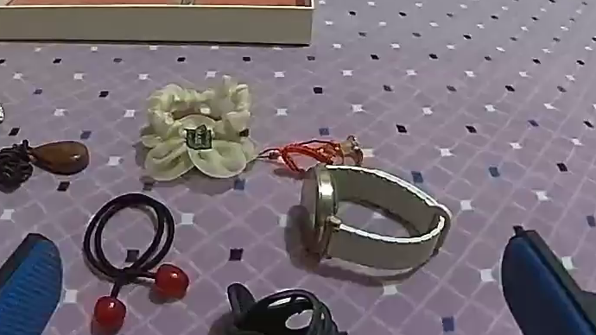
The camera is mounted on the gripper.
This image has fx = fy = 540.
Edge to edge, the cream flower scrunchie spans 70 mm.
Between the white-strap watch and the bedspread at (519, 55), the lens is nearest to the white-strap watch.
